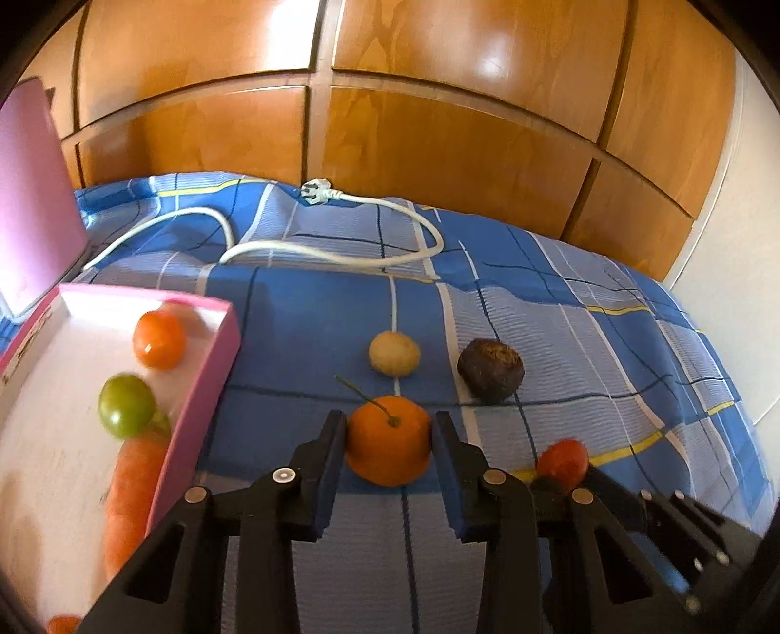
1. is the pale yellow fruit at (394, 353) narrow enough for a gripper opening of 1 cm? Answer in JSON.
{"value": false}
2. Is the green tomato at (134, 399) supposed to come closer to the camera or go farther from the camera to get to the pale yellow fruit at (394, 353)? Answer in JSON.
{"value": "farther"}
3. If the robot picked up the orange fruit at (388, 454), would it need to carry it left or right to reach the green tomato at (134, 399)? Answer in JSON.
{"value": "left"}
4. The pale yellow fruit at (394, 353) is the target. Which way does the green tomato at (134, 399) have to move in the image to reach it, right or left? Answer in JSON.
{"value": "right"}
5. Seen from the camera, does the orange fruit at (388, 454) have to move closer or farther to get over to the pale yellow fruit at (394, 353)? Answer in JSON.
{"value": "farther"}
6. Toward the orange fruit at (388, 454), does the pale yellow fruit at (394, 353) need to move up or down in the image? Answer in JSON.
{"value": "down"}
